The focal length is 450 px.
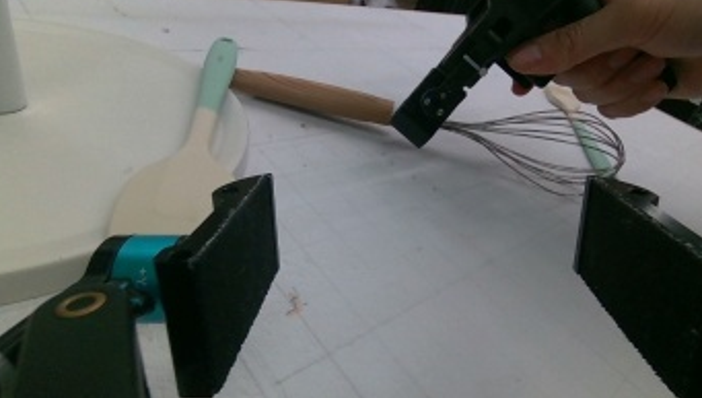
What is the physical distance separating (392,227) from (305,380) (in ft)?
0.299

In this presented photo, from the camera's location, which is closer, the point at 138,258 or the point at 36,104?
the point at 138,258

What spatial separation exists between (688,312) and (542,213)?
0.677 feet

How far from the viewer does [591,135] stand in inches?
14.92

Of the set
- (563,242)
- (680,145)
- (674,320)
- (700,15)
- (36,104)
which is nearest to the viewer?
(674,320)

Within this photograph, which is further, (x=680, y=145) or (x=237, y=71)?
(x=680, y=145)

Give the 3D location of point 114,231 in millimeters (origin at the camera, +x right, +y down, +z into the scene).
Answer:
(-78, 11, 155)

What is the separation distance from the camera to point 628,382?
0.570 feet

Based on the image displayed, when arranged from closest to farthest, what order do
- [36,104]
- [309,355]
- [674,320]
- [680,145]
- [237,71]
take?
[674,320], [309,355], [36,104], [237,71], [680,145]

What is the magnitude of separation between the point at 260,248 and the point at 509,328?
5.10 inches

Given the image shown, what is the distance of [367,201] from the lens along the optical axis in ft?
0.756

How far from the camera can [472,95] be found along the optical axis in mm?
397

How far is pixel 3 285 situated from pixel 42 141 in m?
0.075

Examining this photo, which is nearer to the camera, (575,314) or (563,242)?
(575,314)

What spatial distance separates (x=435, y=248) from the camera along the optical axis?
0.213m

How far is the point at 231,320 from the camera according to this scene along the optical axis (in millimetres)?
80

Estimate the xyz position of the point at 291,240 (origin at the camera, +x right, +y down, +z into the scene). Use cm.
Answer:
(-2.5, 1.7, 19.5)

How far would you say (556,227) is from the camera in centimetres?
25.3

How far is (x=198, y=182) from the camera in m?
0.183

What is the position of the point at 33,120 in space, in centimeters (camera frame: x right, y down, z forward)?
(-13.6, -3.4, 20.2)

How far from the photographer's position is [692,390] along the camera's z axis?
6.7 cm

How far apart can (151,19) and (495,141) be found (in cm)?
28.2

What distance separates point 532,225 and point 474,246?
1.98 inches
